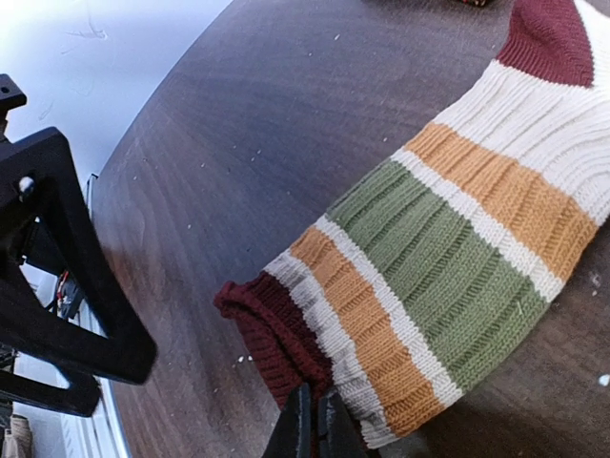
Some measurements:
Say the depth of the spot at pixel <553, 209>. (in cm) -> ~7.2 cm
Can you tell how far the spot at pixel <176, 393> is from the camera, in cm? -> ~14.2 cm
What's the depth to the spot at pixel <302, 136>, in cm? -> ~16.2 cm
